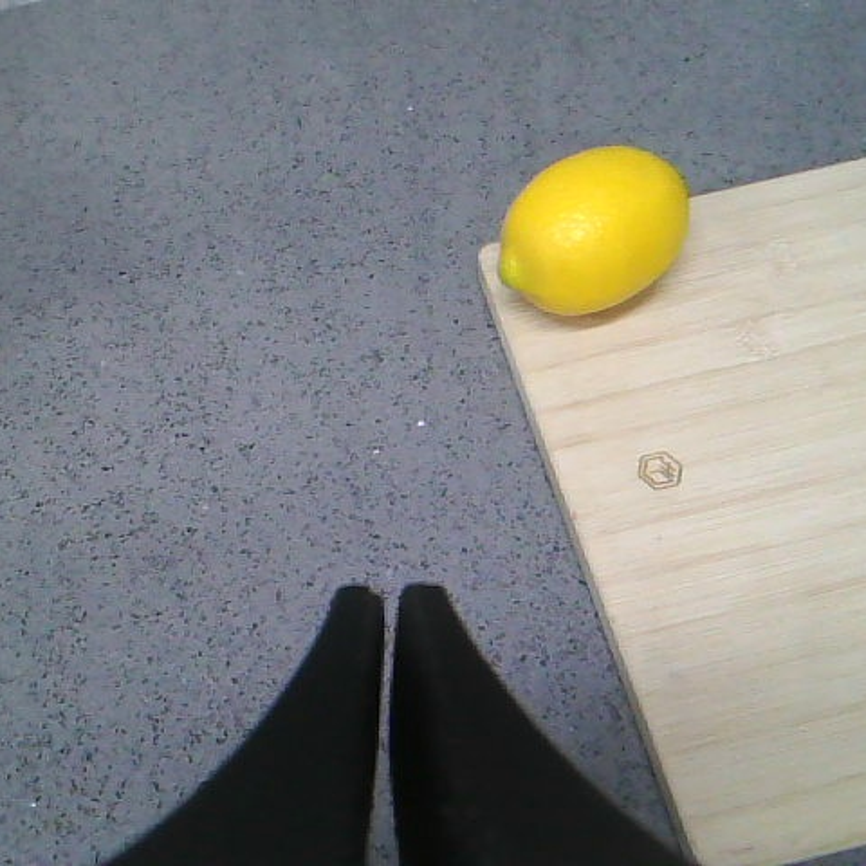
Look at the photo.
[INFO] the lemon width estimate: 0.076 meters.
[INFO] the lemon camera depth: 0.359 meters.
